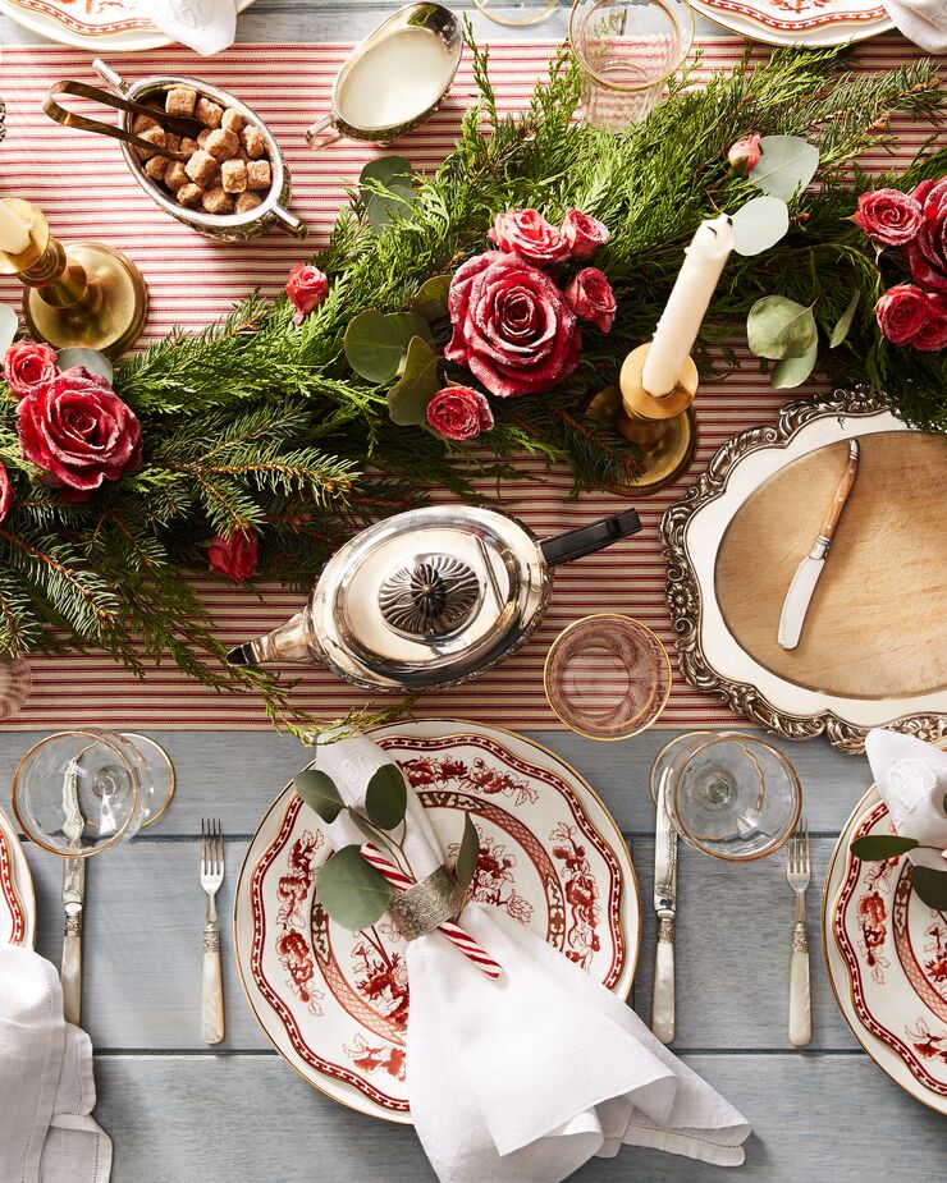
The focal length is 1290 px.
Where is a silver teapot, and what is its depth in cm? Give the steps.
Position in the image: (428, 597)
Endpoints: (232, 663), (639, 524)
Size in pixels = sqrt((639 - 232)^2 + (663 - 524)^2) = 430 px
True size ≈ 26.0 cm
Depth = focal length * true size / size in pixels = 1290 * 26.0 / 430 = 78.0 cm
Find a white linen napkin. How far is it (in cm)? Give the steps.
Position in the image: (527, 1044)
Endpoints: (316, 760), (716, 1163)
Size in pixels = sqrt((716 - 316)^2 + (1163 - 760)^2) = 568 px
True size ≈ 37.5 cm
Depth = focal length * true size / size in pixels = 1290 * 37.5 / 568 = 85.2 cm
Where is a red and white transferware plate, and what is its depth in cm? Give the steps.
Position in the image: (365, 970)
Endpoints: (257, 1012), (595, 797)
Size in pixels = sqrt((595 - 257)^2 + (1012 - 797)^2) = 401 px
True size ≈ 27.5 cm
Depth = focal length * true size / size in pixels = 1290 * 27.5 / 401 = 88.5 cm
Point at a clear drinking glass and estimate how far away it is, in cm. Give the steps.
Position in the image: (90, 789)
Endpoints: (13, 810), (173, 767)
Size in pixels = sqrt((173 - 13)^2 + (810 - 767)^2) = 166 px
True size ≈ 11.3 cm
Depth = focal length * true size / size in pixels = 1290 * 11.3 / 166 = 87.8 cm
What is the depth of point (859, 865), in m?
0.88
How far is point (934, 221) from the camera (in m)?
0.80
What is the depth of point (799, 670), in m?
0.88
